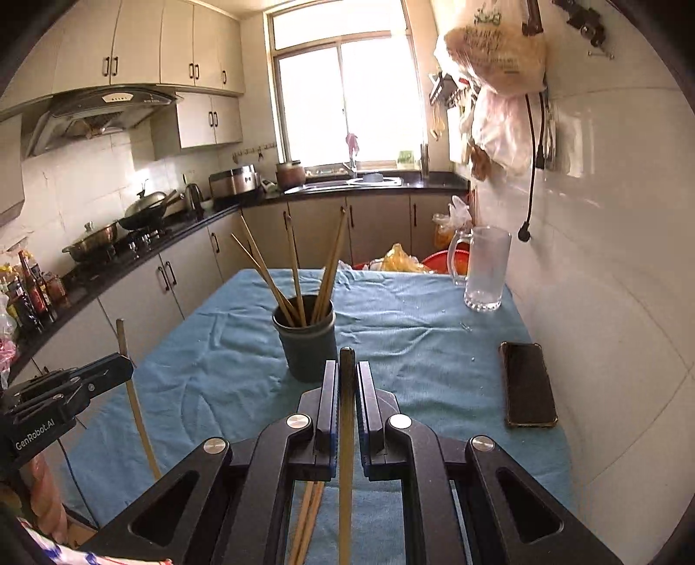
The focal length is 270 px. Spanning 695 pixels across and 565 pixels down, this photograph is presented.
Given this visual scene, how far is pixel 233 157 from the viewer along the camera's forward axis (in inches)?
77.39

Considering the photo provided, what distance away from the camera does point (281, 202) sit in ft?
5.116

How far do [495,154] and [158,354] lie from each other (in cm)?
91.3

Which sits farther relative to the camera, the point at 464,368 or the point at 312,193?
the point at 312,193

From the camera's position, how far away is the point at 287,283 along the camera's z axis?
64.1 cm

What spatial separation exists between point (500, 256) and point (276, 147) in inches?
80.44

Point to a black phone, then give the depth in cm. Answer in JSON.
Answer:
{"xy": [527, 385], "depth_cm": 29.6}

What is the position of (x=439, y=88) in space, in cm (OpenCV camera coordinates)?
(53.1, -116.4, 105.3)

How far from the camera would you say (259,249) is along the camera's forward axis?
5.835 feet

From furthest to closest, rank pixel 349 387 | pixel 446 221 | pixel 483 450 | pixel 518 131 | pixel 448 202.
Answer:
pixel 448 202
pixel 446 221
pixel 518 131
pixel 349 387
pixel 483 450

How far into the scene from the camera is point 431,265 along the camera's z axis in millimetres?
994

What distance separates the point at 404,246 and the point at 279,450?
1564mm

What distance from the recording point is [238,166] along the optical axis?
2.001 metres

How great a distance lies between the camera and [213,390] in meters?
0.359

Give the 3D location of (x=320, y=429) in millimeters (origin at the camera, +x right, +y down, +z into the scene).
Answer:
(-7, 40, 76)

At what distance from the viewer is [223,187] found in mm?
1559

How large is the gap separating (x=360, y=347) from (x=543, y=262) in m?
0.498

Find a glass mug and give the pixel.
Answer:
(485, 270)

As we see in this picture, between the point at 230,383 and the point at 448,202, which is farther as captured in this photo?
the point at 448,202
